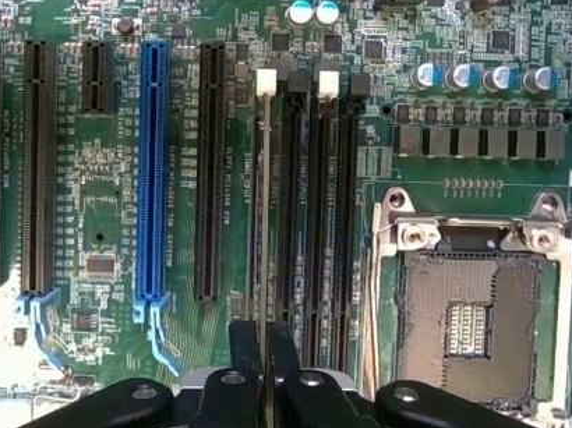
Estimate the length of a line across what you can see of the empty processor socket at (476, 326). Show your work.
Real size ≈ 4.9 cm
Edges: (400, 320), (534, 331)
Size in the image = √((534 - 400)² + (331 - 320)²) = 134 px
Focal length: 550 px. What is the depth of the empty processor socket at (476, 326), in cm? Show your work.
Distance from the camera = focal length × real size / size in the image = 550 × 4.9 / 134 = 20.1 cm
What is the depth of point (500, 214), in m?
0.20
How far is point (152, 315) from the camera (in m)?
0.19
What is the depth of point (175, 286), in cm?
20.2
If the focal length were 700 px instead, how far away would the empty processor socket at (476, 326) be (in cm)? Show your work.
Distance from the camera = focal length × real size / size in the image = 700 × 4.9 / 134 = 25.6 cm
